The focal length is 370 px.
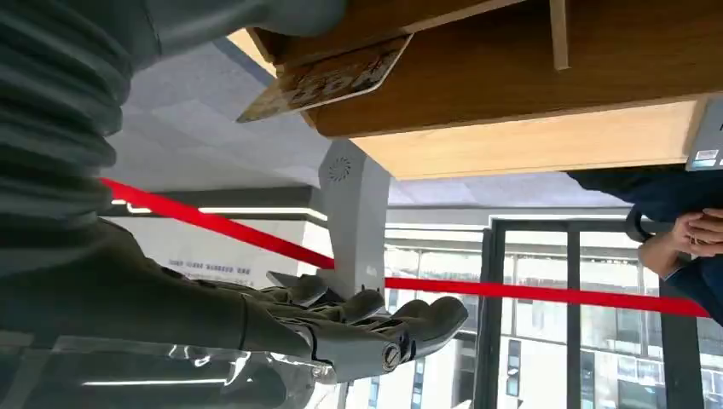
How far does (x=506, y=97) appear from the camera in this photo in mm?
123

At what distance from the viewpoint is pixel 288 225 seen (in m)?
2.887

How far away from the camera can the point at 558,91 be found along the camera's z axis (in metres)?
0.115

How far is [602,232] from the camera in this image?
2.796 meters

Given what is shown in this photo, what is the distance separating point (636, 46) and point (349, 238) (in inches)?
44.11

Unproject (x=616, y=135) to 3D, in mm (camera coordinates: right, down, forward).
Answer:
(273, -78, 393)

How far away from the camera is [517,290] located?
126.6 centimetres

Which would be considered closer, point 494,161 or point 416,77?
point 416,77

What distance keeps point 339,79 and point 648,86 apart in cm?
8.9

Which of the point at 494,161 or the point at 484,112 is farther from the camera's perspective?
the point at 494,161

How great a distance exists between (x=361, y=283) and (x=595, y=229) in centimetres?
241.5

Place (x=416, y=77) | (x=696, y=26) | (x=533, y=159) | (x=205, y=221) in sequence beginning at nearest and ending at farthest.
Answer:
1. (x=696, y=26)
2. (x=416, y=77)
3. (x=533, y=159)
4. (x=205, y=221)

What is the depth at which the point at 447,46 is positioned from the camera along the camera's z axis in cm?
14.1

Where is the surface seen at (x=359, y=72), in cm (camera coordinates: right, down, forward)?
(-0.1, -4.1, 11.2)

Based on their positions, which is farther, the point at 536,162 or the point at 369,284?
the point at 369,284

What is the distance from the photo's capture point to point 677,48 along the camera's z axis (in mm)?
102

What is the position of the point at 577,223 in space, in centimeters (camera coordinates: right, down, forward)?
(168.7, 13.0, 287.4)

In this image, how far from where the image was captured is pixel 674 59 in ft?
0.332

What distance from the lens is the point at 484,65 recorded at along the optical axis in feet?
0.428

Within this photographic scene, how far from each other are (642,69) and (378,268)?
120.9 cm

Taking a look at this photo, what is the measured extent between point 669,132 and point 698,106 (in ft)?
0.176

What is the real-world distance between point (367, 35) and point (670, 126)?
15.16 inches

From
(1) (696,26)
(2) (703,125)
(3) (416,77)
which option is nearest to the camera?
(1) (696,26)
